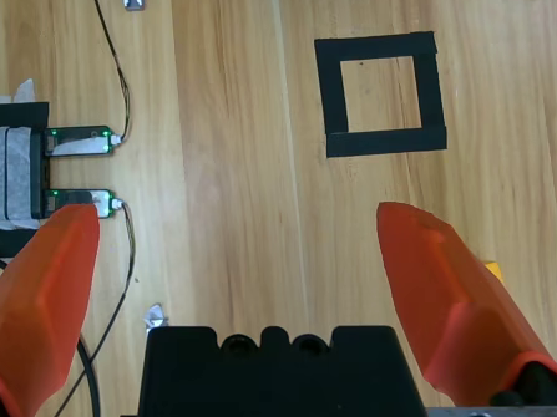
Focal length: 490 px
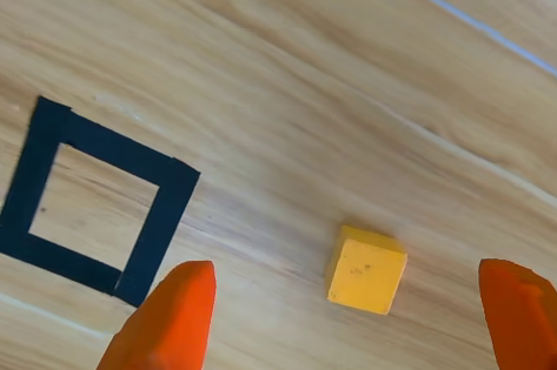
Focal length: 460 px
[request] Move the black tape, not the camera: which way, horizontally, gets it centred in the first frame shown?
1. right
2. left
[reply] 2
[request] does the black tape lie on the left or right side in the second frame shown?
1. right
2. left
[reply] 2
